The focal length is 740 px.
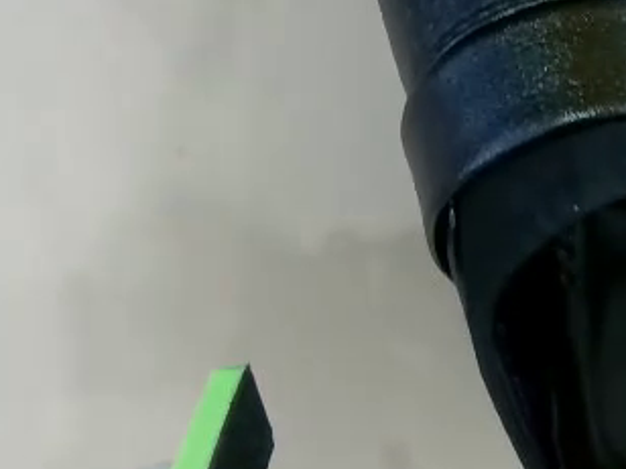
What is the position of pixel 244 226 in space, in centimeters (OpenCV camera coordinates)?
(-2.1, -0.2, 22.8)

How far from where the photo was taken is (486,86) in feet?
0.38

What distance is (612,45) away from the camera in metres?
0.11

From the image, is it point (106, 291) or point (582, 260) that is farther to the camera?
point (106, 291)

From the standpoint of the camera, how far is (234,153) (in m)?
0.22

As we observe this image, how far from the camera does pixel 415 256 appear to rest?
216 mm

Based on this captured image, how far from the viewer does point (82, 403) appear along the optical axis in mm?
273

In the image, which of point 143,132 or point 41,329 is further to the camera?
point 41,329

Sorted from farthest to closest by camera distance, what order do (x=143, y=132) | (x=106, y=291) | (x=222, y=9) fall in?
(x=106, y=291)
(x=143, y=132)
(x=222, y=9)

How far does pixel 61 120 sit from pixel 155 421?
0.366ft

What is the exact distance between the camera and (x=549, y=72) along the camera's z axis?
0.11 metres

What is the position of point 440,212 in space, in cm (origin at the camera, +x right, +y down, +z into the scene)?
(2.2, -0.4, 12.5)

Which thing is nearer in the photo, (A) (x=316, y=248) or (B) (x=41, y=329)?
(A) (x=316, y=248)

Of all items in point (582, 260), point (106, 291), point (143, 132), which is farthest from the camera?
point (106, 291)

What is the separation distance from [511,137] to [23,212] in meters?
0.19

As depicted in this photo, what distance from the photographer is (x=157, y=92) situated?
221 mm

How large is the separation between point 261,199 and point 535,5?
0.407ft

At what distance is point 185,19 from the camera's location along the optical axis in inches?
8.28

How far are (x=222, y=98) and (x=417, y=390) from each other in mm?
109

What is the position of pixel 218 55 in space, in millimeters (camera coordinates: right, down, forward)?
(-29, -51, 212)

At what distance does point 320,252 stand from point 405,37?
0.10 meters

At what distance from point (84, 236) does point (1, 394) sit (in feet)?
0.30

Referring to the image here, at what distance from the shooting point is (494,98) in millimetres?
114
